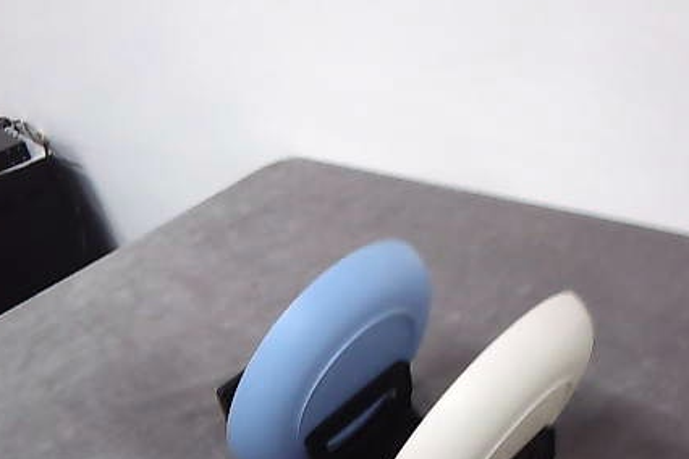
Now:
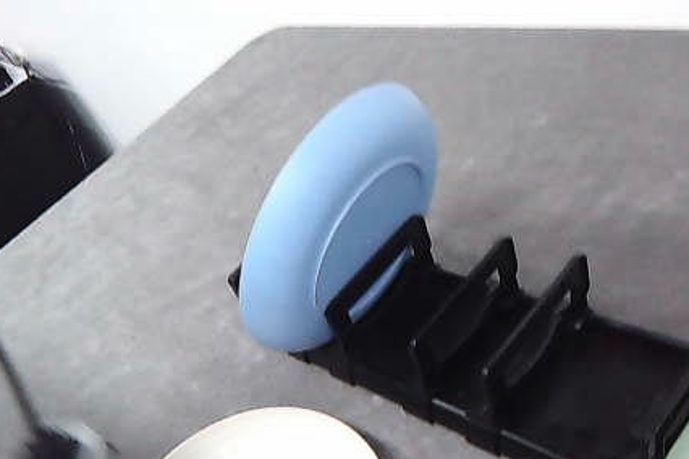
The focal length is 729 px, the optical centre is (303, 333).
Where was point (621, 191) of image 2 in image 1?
[591, 369]
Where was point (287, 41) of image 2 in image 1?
[300, 172]
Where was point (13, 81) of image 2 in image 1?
[31, 157]
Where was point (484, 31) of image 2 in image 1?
[481, 198]
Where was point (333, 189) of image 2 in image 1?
[332, 331]
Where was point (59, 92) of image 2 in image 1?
[73, 175]
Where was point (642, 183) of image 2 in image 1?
[611, 365]
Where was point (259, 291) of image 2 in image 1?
[249, 411]
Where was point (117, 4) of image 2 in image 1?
[146, 108]
